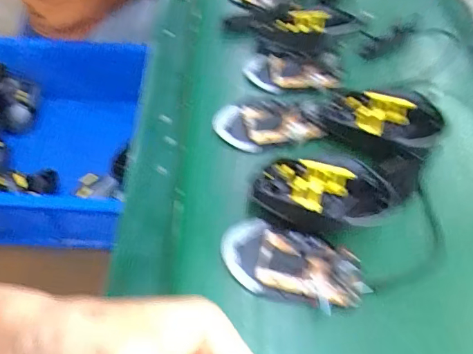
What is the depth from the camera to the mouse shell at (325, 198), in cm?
36.6
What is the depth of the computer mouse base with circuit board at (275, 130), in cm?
44.0
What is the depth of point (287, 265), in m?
0.326
